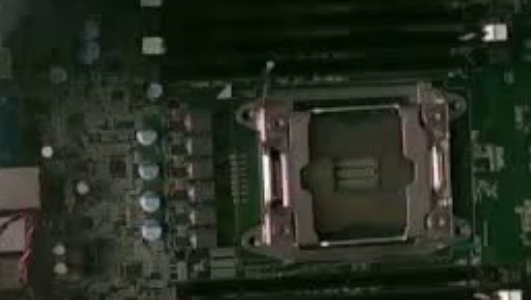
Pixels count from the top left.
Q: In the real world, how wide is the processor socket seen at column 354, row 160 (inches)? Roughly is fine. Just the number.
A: 3
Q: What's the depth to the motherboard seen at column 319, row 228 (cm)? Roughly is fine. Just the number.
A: 36
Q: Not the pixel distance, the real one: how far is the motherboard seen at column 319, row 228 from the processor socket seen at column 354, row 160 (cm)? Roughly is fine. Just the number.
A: 3
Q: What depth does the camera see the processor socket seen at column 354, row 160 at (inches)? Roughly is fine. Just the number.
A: 14
